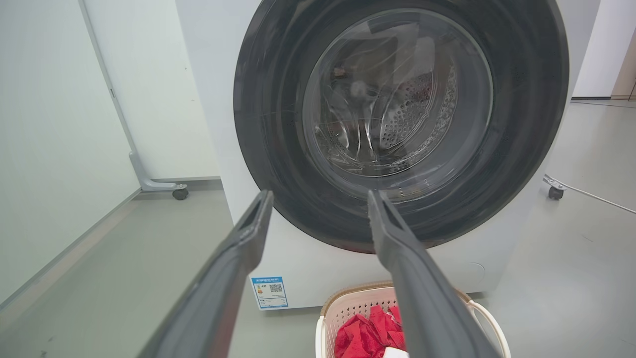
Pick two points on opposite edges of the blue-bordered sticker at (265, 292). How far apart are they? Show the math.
Physical size ≈ 7.1 cm
Edge pixels: (255, 295), (284, 289)
Size in the image = √((284 − 255)² + (295 − 289)²) = 30 px
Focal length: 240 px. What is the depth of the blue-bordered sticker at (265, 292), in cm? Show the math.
Distance from the camera = focal length × physical size / size in the image = 240 × 7.1 / 30 = 56.8 cm
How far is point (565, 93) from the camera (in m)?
0.336
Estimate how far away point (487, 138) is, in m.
0.391
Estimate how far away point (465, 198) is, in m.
0.428
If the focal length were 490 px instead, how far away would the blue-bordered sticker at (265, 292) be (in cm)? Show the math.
Distance from the camera = focal length × physical size / size in the image = 490 × 7.1 / 30 = 116.0 cm
